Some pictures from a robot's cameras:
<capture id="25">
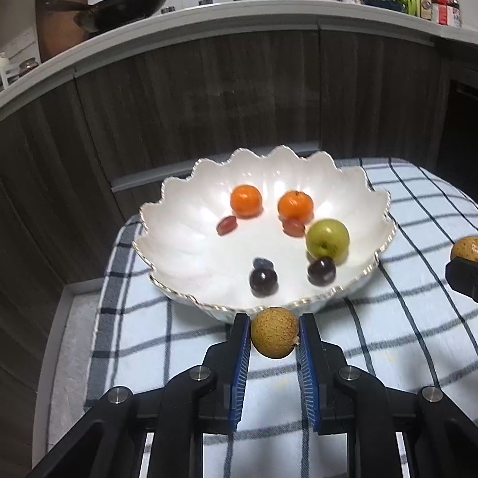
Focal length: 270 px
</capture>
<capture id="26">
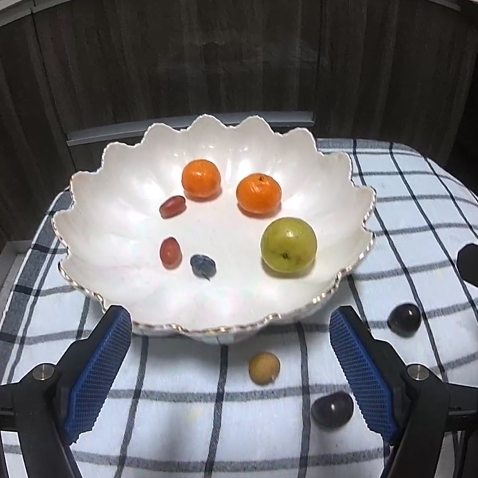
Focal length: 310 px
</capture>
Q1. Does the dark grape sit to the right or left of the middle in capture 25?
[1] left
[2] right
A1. 2

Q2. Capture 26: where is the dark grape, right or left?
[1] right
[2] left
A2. 1

